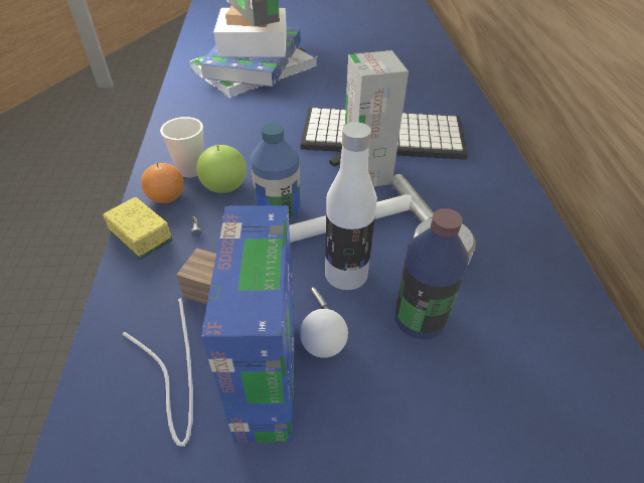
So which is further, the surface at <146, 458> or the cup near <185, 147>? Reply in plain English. Of the two, the surface at <146, 458> and the cup near <185, 147>, the farther is the cup near <185, 147>.
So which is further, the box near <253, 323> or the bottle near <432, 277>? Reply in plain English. Of the two, the box near <253, 323> and the bottle near <432, 277>, the farther is the bottle.
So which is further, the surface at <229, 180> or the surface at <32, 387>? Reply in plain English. Of the two, the surface at <229, 180> and the surface at <32, 387>, the farther is the surface at <32, 387>.
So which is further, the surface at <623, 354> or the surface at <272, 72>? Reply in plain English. Of the two, the surface at <623, 354> and the surface at <272, 72>, the farther is the surface at <272, 72>.
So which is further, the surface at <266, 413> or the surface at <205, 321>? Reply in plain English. Of the two, the surface at <266, 413> and the surface at <205, 321>, the farther is the surface at <266, 413>.
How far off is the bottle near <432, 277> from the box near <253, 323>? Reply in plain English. The 3D distance between the box near <253, 323> and the bottle near <432, 277> comes to 8.8 in.
